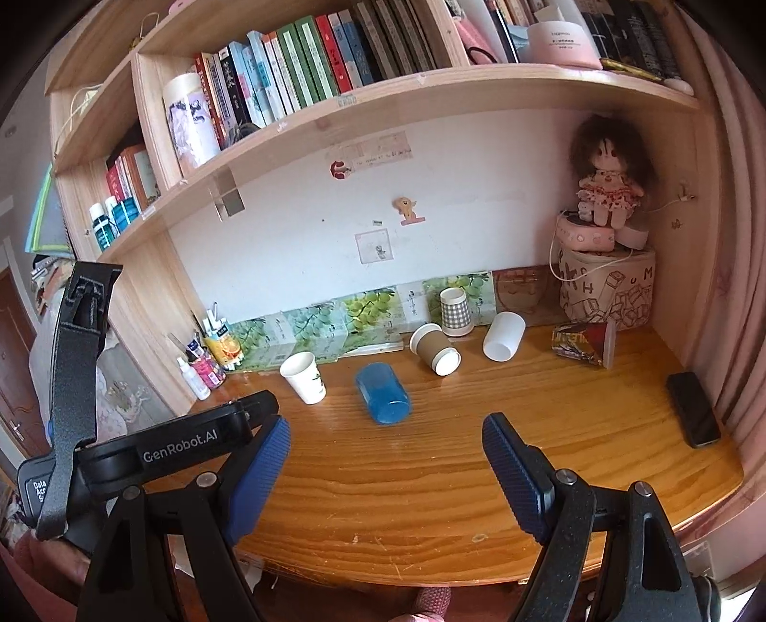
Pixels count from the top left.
Question: If a spotlight sweeping sideways lit the doll at (610, 161) first and then the brown-sleeved cup at (429, 342), which way was it moving, left or right?
Answer: Left.

Question: To help someone find the doll at (610, 161), should I tell them to look right of the blue plastic cup at (387, 400) in the image?
Answer: Yes.

